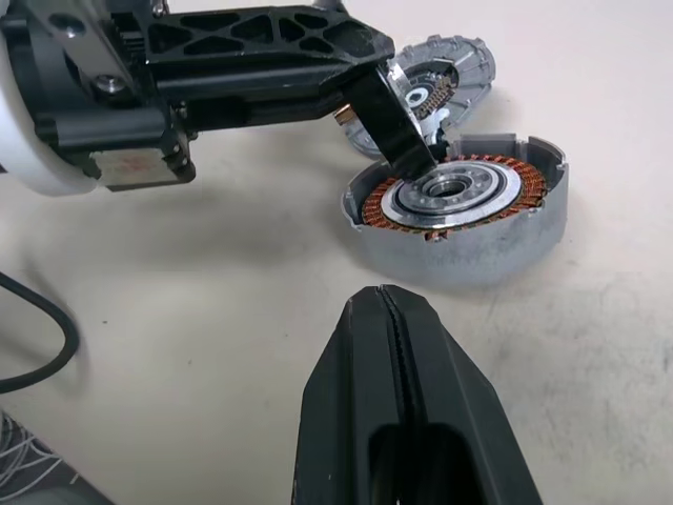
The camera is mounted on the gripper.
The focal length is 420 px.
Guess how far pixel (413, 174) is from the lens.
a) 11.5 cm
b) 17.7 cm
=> b
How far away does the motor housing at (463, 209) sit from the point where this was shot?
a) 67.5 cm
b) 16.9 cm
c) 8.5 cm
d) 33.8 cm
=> b
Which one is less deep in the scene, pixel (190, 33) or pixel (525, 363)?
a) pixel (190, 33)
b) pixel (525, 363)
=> a
